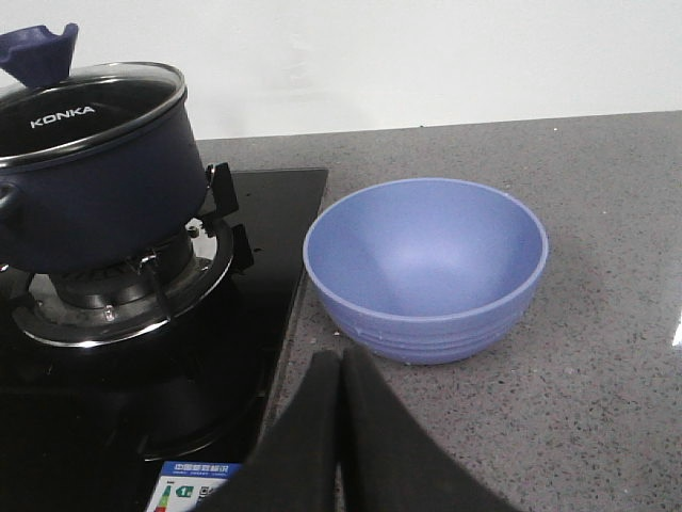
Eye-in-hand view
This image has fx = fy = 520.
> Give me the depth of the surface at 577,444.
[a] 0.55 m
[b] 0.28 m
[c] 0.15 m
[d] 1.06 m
[b] 0.28 m
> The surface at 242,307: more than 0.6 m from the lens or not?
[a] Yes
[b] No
[b] No
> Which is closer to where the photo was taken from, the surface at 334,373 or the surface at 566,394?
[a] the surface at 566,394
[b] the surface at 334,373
[b] the surface at 334,373
